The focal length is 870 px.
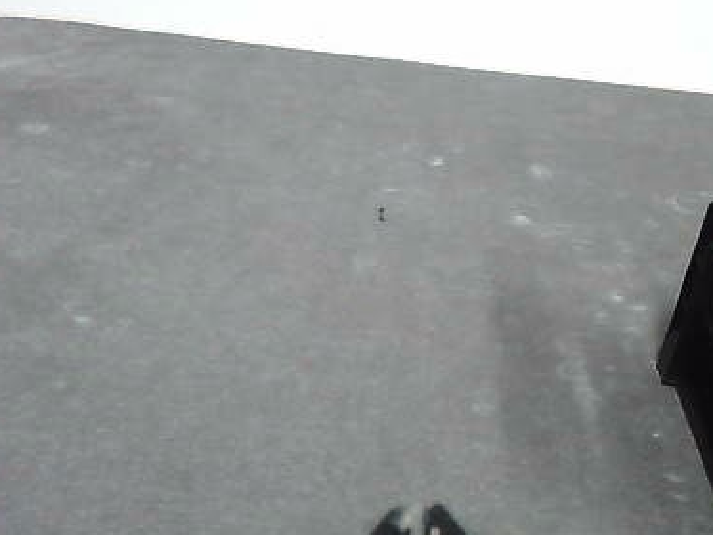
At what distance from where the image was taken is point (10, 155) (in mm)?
508

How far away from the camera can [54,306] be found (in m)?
0.38

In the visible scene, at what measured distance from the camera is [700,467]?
309 millimetres

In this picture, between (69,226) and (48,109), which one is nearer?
(69,226)

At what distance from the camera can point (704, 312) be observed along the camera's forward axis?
0.32m

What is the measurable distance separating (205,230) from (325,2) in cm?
31.9

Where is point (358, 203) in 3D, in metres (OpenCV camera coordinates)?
(0.001, -0.035, 0.485)

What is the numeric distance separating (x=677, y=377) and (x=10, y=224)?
1.045 ft

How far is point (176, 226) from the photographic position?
446 mm

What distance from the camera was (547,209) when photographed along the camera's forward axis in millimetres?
495

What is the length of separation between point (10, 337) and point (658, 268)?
12.05 inches

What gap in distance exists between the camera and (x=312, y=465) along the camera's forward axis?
0.982 feet

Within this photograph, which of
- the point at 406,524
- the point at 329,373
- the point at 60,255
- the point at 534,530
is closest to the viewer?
the point at 406,524

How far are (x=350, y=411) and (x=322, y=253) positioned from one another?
0.12 metres

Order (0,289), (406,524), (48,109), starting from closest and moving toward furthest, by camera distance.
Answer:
1. (406,524)
2. (0,289)
3. (48,109)

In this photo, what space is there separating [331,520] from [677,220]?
12.21 inches

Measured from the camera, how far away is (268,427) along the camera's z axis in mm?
316

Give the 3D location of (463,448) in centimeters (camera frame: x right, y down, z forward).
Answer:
(3.9, 6.6, 31.1)

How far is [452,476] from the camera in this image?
29.7 cm

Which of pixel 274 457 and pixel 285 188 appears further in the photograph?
pixel 285 188

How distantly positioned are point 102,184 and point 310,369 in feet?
0.65

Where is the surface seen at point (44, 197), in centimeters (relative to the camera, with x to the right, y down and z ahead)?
(-16.0, -3.5, 46.5)

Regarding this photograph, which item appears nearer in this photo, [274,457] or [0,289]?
[274,457]
